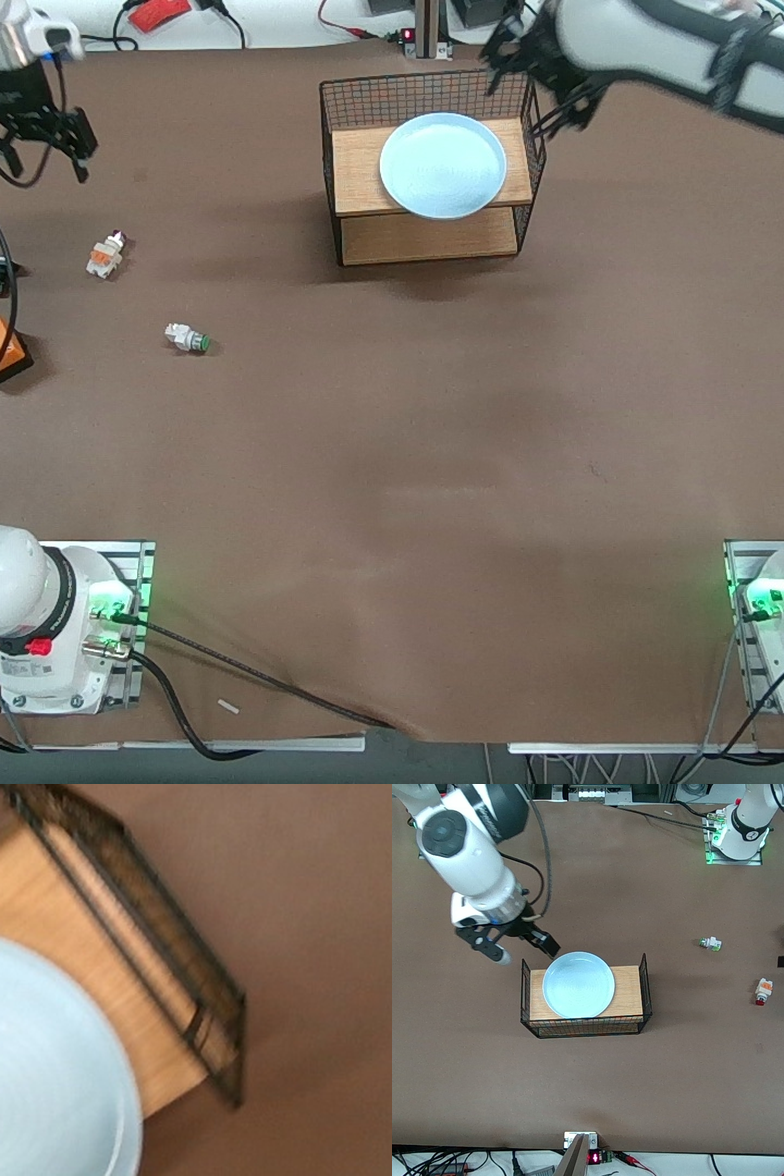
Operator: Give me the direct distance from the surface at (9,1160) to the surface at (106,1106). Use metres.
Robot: 0.061 meters
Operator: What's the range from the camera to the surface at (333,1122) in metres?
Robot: 0.466 meters
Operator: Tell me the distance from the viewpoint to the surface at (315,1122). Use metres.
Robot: 0.467 meters
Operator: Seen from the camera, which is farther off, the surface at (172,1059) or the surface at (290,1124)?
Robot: the surface at (290,1124)
